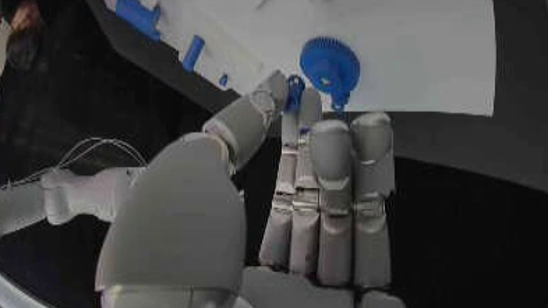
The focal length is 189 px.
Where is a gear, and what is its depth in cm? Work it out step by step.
Position in the image: (325, 65)
Edge pixels: (309, 40), (351, 90)
Apparent size = sqrt((351 - 309)^2 + (90 - 40)^2) = 65 px
True size ≈ 5.7 cm
Distance = focal length * true size / apparent size = 189 * 5.7 / 65 = 16.6 cm
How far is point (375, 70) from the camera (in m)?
0.143
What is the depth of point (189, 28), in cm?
21.7
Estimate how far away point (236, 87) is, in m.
0.322
